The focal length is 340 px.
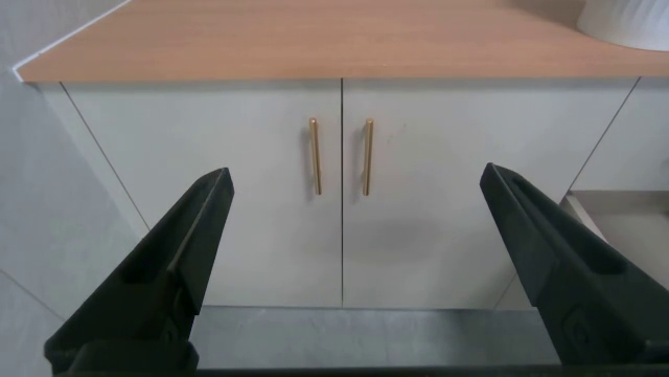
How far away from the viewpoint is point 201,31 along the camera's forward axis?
1.824ft

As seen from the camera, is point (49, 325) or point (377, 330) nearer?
point (49, 325)

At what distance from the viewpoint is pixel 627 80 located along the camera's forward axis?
1.482ft

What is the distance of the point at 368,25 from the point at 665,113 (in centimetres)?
46.3

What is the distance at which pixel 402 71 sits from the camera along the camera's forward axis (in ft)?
1.441

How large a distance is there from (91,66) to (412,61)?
0.431 m

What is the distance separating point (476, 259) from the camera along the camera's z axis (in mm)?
760

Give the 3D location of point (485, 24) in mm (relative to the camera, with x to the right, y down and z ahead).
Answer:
(259, -284, 572)

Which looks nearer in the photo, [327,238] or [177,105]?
[177,105]

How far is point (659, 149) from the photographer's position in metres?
0.540

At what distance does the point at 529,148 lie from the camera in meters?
0.538

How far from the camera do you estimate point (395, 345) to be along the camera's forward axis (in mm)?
985

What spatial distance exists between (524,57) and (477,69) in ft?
0.266

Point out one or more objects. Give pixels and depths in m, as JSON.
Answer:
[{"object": "cabinet doors", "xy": [335, 209], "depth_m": 0.653}]

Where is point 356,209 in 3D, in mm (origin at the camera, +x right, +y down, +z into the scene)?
(47, 31, 652)

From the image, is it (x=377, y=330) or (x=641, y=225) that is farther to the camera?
(x=377, y=330)

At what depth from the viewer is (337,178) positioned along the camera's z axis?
593mm

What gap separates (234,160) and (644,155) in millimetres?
672
